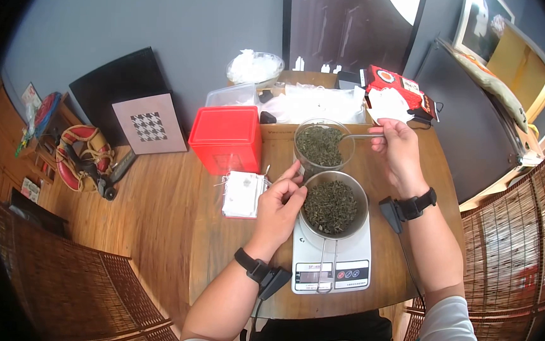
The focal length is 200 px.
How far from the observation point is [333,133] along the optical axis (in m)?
0.341

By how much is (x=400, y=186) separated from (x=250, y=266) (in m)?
0.277

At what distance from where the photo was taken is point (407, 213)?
262mm

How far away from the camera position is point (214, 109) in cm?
36.3

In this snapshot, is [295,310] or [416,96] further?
[416,96]

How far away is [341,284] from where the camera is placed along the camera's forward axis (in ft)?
0.999

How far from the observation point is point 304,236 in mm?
342

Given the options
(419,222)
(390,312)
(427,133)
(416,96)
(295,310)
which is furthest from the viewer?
(390,312)

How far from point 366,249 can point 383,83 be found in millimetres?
412

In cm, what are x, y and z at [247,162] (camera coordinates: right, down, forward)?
(-4.8, -1.6, 37.6)

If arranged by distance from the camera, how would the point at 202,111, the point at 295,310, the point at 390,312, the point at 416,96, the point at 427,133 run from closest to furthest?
the point at 295,310, the point at 202,111, the point at 416,96, the point at 427,133, the point at 390,312

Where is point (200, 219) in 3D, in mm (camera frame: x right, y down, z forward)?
(-155, 103, 388)

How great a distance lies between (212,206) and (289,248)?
182 millimetres

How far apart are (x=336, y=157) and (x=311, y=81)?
29.1 cm

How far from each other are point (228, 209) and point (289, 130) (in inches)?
8.46

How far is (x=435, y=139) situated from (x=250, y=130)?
568mm

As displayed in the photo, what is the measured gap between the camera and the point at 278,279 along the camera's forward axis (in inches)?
12.02

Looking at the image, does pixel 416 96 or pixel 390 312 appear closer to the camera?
pixel 416 96

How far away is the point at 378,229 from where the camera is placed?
0.363 m

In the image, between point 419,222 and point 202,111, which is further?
point 202,111

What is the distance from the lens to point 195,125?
1.125 ft

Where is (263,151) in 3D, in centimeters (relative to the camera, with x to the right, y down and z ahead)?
(-2.1, -4.5, 46.0)

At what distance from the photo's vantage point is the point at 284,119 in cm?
43.8
